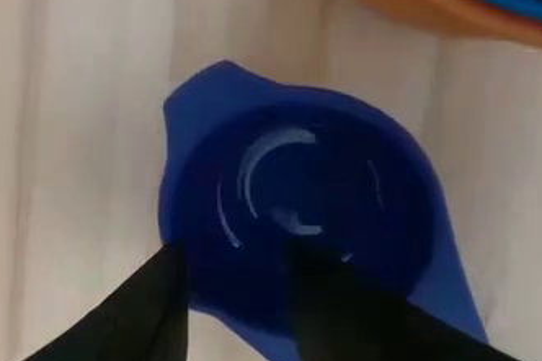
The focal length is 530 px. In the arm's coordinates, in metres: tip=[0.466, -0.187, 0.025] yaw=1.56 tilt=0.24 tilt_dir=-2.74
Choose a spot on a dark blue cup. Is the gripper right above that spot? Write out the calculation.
Dark blue cup: pixel (293, 165)
Where the gripper would land: (243, 246)
Gap right in the picture ≈ 0.010 m
Gap up in the picture ≈ 0.018 m
Picture right, in the arm's axes = (cos(yaw), sin(yaw)) = (cos(1.56), sin(1.56)) = (0.011, 1.000)
Picture up, in the arm's axes = (-sin(yaw), cos(yaw)) = (-1.000, 0.011)
Move = gap right · picture right + gap up · picture up = 0.010 · (0.011, 1.000) + 0.018 · (-1.000, 0.011) = (-0.018, 0.010) m
Goal = tip + move = (0.466, -0.187) + (-0.018, 0.010) = (0.448, -0.177) m
Distance to move = √((-0.018)² + 0.010²) = 0.021 m
Lined up (within 0.02 m)? 0.021 ≥ 0.02, so no
